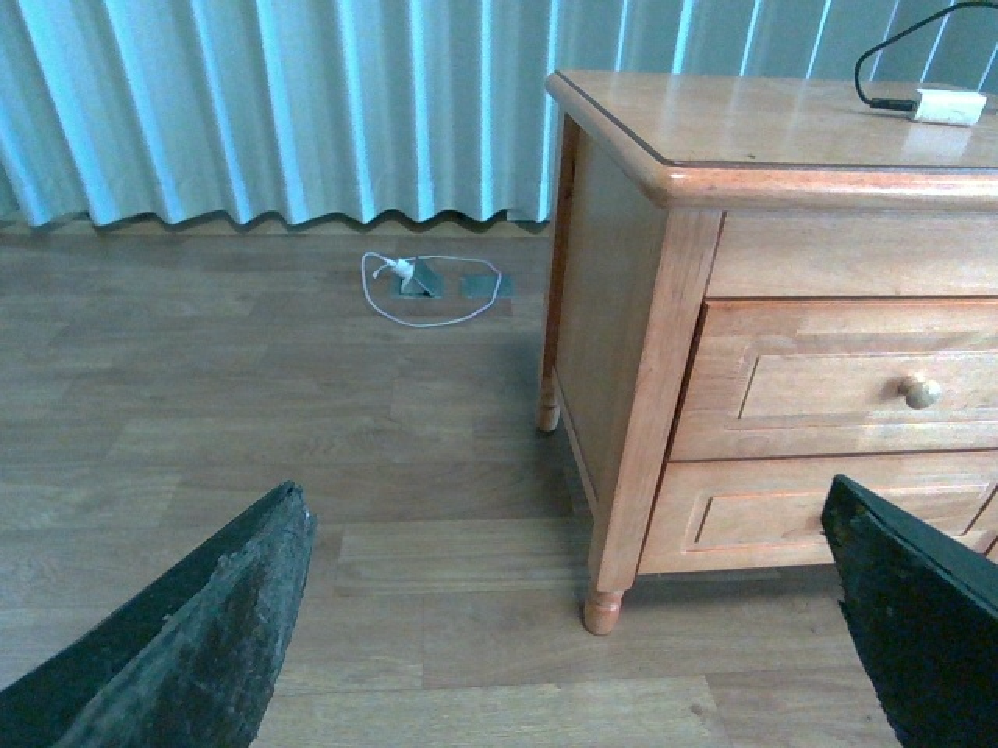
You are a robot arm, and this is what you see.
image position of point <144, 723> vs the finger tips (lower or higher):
lower
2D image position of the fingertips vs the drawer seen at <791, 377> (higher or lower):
lower
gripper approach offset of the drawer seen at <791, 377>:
34.0 cm
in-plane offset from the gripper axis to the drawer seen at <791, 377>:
right 21.9 cm, down 16.8 cm
